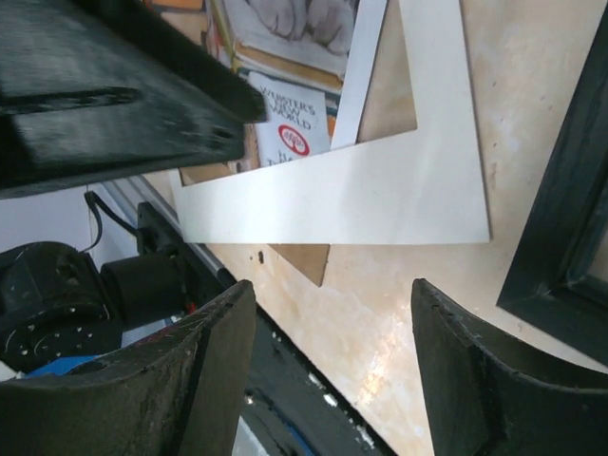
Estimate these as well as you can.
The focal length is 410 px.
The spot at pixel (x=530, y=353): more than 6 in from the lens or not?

No

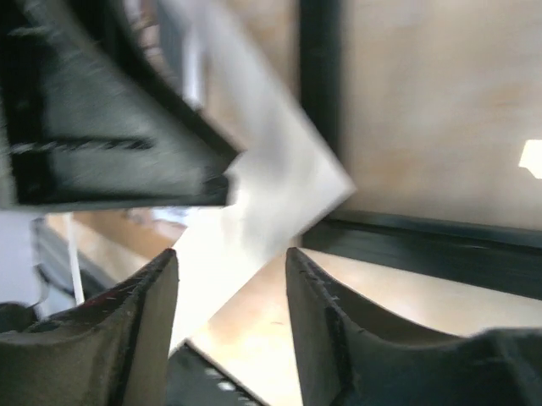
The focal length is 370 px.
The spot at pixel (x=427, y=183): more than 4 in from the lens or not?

Yes

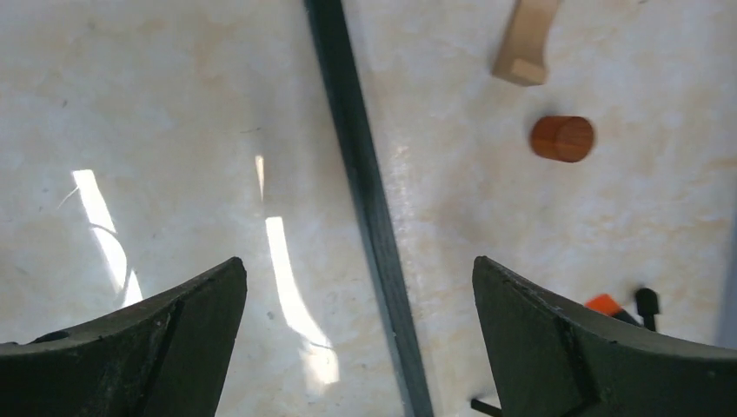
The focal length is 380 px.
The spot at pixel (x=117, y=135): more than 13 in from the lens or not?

No

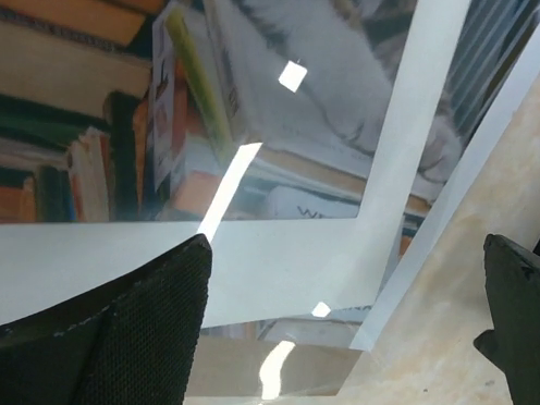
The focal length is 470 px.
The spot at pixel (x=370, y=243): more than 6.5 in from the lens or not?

Yes

